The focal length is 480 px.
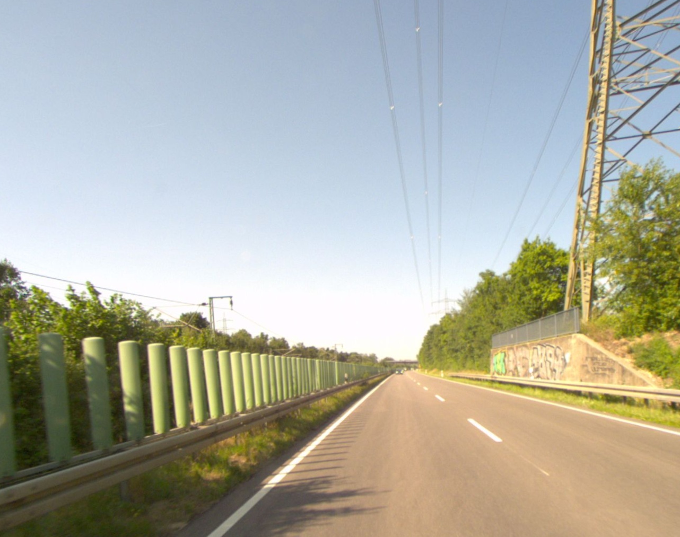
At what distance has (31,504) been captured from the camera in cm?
369

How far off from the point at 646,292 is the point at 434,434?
1253 cm

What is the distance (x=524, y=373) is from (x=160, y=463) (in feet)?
78.8

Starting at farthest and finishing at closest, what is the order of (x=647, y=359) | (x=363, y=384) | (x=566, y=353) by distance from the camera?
1. (x=363, y=384)
2. (x=566, y=353)
3. (x=647, y=359)

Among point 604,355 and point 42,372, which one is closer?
point 42,372

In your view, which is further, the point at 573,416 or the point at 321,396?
the point at 321,396

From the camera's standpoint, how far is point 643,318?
17512mm

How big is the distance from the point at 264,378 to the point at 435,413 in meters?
6.76

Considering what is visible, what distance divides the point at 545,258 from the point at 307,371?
26730mm

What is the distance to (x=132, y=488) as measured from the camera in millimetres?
5020

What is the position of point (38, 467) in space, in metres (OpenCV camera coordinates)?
(-2.73, 1.83, 4.46)

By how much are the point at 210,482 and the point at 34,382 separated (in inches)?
129

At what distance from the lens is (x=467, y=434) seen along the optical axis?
1065 centimetres

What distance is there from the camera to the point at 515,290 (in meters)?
39.7

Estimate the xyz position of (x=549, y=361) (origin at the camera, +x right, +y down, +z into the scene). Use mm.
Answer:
(10008, 4295, 21535)

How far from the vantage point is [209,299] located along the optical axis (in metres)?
34.5

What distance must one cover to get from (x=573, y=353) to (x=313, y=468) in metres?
14.7

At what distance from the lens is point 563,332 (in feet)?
66.9

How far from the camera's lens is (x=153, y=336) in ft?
37.0

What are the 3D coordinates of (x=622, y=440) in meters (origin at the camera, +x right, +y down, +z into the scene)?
(5.84, 3.46, 8.85)

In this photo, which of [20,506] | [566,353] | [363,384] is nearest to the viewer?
[20,506]

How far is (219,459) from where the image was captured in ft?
27.0
